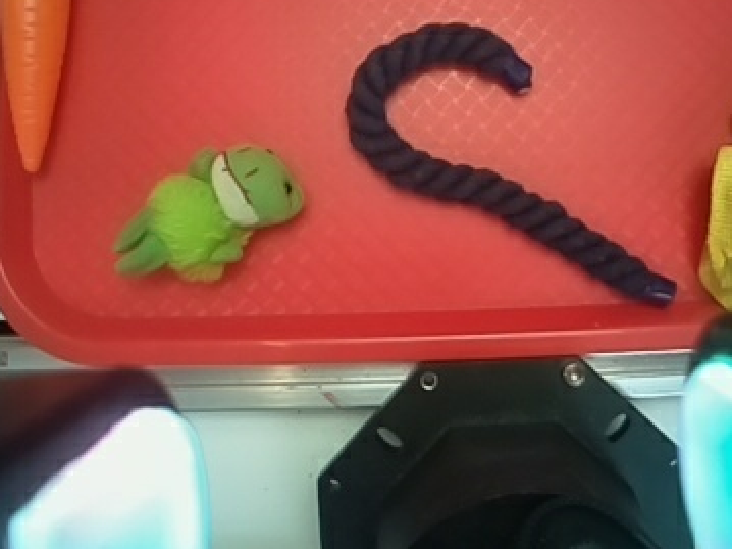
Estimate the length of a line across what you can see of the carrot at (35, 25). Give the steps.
Real size ~ 2.9 cm
Edge pixels: (1, 25), (68, 25)
Size in the image = 68 - 1 = 67 px
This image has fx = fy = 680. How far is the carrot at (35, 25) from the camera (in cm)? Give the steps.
Distance = focal length * real size / size in the image = 680 * 2.9 / 67 = 29.4 cm
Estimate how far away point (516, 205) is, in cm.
29.8
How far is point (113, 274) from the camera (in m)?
0.295
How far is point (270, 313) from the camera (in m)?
0.296
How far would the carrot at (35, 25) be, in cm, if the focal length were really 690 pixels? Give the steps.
Distance = focal length * real size / size in the image = 690 * 2.9 / 67 = 29.9 cm
